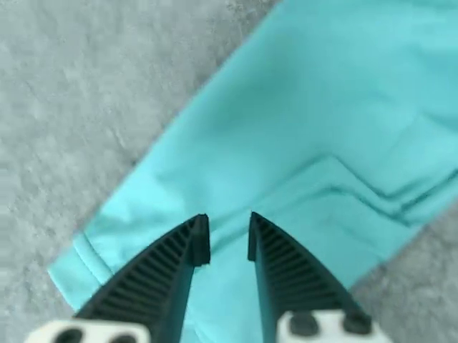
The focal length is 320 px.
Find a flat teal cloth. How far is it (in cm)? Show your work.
Location: (308, 107)
Edges: (197, 94), (384, 261)
Size in the image = sqrt((384 - 197)^2 + (261 - 94)^2) = 251 px
Actual size ≈ 14.9 cm
Depth = focal length * actual size / size in the image = 320 * 14.9 / 251 = 19.0 cm
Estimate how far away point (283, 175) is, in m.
0.194
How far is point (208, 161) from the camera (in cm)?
19.9
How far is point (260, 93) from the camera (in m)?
0.194
